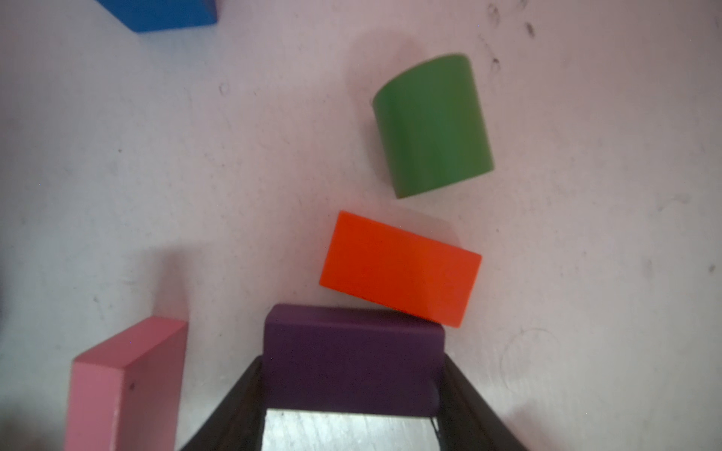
I'm wondering whether the orange block near (389, 267) is less wide than 5 cm.
Yes.
How long is the orange block near (389, 267) in reality?
~5.1 cm.
Can you tell how far the pink bar near (126, 376) is from the camera?
~7.2 cm.
depth of the orange block near (389, 267)
~8.6 cm.
Report the depth value at the purple bar near (349, 360).
~8.2 cm.
